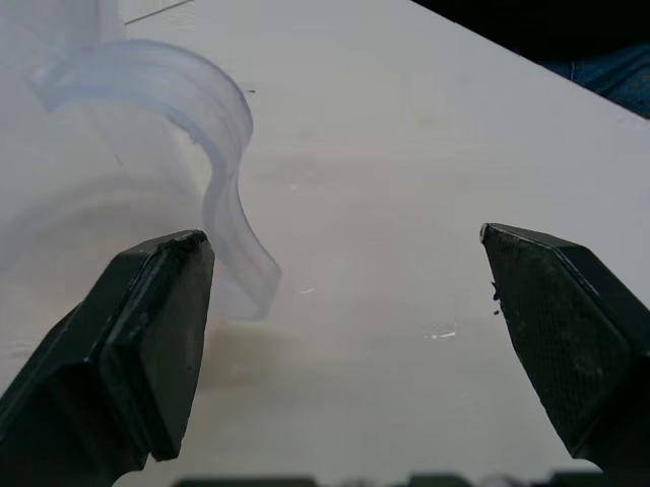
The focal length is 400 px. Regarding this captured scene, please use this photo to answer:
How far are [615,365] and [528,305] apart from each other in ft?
0.075

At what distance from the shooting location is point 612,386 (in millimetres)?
58

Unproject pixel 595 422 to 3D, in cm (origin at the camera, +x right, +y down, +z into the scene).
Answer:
(4.3, 2.9, 6.2)

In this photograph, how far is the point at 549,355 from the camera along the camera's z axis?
2.85 inches

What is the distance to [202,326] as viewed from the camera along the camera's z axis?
0.086 metres

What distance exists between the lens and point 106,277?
6.6cm

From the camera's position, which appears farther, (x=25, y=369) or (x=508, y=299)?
(x=508, y=299)

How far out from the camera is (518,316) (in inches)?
3.33

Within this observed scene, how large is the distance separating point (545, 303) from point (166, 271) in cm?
6.9

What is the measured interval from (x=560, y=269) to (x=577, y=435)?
28 mm

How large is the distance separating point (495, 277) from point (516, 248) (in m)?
0.015

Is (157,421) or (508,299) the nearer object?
(157,421)

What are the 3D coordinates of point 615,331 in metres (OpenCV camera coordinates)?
(0.043, 0.013, 0.058)

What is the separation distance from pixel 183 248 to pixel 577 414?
7.7 cm

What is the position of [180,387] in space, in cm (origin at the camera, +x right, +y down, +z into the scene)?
(-2.6, 2.6, 7.1)

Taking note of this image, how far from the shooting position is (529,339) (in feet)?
0.261

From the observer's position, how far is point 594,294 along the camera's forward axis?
63 mm

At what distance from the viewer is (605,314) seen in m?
0.060

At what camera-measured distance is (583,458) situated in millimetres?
65

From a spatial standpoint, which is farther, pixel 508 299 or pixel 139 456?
pixel 508 299
